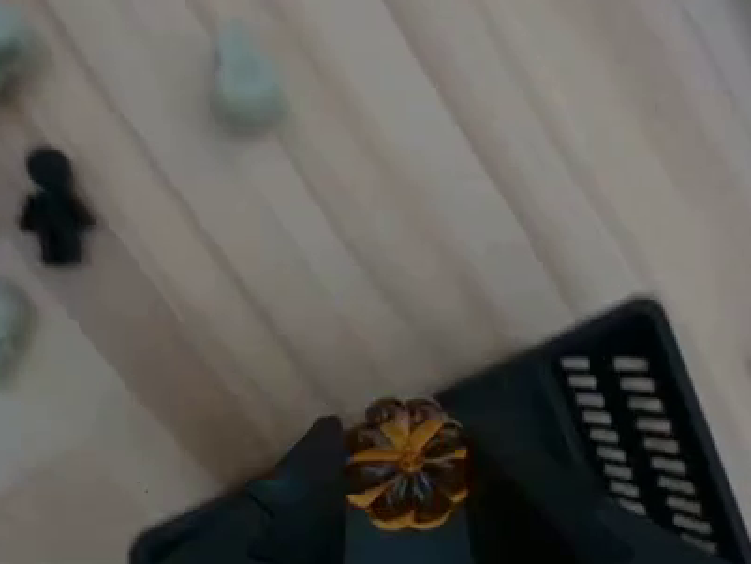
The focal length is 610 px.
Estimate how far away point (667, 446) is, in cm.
17.8
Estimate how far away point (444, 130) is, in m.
0.207
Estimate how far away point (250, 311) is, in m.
0.200
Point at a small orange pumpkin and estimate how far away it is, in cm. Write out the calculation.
Position in the image: (405, 467)
Edges: (408, 400), (408, 529)
Apparent size = 529 - 400 = 129 px
Real size ≈ 2.2 cm
Depth = focal length × real size / apparent size = 610 × 2.2 / 129 = 10.4 cm
